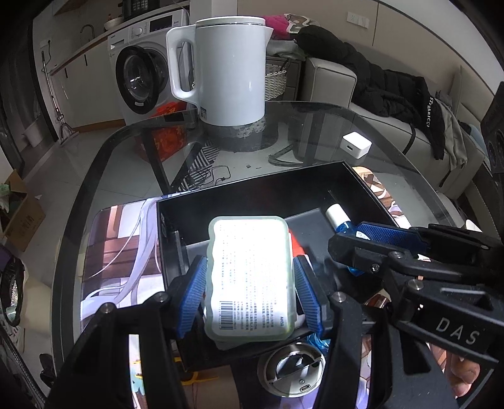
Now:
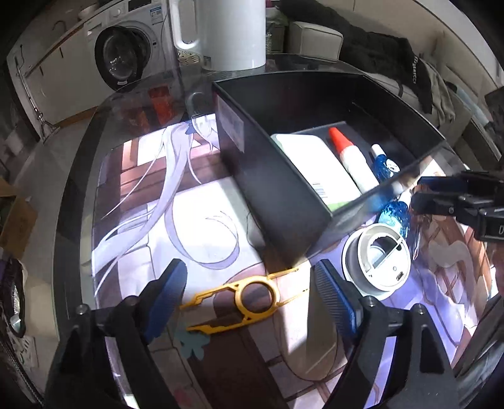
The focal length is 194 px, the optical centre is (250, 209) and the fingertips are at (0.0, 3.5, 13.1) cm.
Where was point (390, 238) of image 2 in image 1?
[308, 356]
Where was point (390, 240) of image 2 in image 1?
[307, 357]
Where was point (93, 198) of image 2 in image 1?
[84, 256]
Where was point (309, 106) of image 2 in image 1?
[280, 199]
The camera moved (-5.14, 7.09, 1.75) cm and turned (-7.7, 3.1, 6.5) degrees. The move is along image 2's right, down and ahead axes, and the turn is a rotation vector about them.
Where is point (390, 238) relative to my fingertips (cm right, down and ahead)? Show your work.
Same point in image 1: (308, 356)
Lens distortion: too large to triangulate
Depth ~ 11.3 cm
Right of the camera ~ 10.1 cm
Down from the camera ~ 2.1 cm
From the fingertips = (right, down, depth) - fingertips = (10.1, 2.1, 11.3) - (0.0, 3.5, 13.1) = (10.1, -1.4, -1.8) cm
Would the fingertips close on that exact spot? no
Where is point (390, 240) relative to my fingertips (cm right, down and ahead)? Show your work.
Same point in image 1: (307, 357)
Lens distortion: too large to triangulate
Depth ~ 11.3 cm
Right of the camera ~ 10.1 cm
Down from the camera ~ 2.3 cm
From the fingertips = (right, down, depth) - fingertips = (10.1, 2.3, 11.3) - (0.0, 3.5, 13.1) = (10.1, -1.2, -1.8) cm
Would the fingertips close on that exact spot? no
